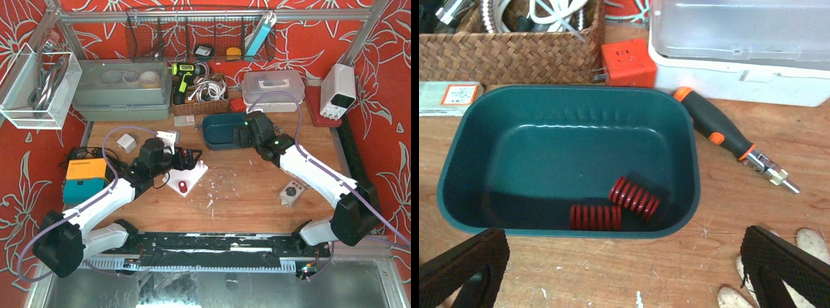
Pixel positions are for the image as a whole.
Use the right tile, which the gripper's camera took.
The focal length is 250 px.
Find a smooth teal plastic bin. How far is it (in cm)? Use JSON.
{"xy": [574, 93], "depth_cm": 28.6}
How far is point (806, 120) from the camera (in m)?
0.350
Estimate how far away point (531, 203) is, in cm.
28.5
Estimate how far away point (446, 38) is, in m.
0.288
